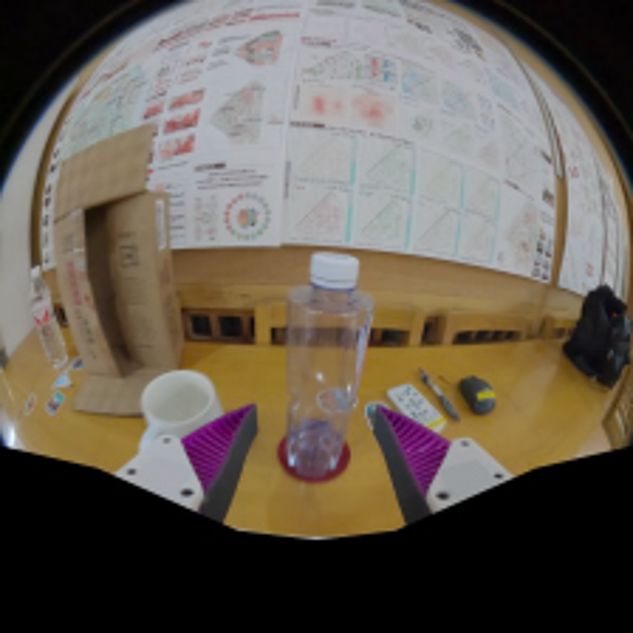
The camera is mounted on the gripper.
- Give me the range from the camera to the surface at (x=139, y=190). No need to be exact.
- Approx. 23 centimetres.
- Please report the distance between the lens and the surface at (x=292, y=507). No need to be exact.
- Approx. 20 centimetres.
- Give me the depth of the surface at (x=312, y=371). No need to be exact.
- Approx. 17 centimetres.
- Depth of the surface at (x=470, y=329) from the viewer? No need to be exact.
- Approx. 54 centimetres.
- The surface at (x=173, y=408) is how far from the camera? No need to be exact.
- Approx. 23 centimetres.
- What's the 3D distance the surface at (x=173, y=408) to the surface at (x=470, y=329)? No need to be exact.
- Approx. 64 centimetres.
